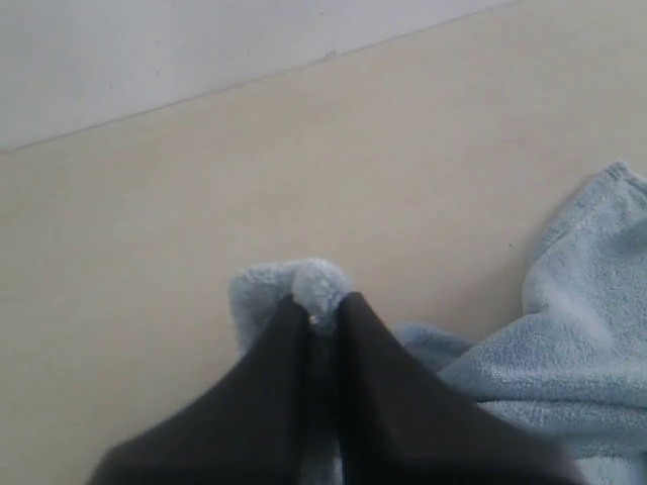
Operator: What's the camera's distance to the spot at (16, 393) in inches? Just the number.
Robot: 15.9
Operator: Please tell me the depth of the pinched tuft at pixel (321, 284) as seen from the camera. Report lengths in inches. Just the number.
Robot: 4.9
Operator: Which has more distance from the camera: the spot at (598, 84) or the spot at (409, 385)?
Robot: spot at (598, 84)
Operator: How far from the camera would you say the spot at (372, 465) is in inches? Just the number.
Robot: 2.5
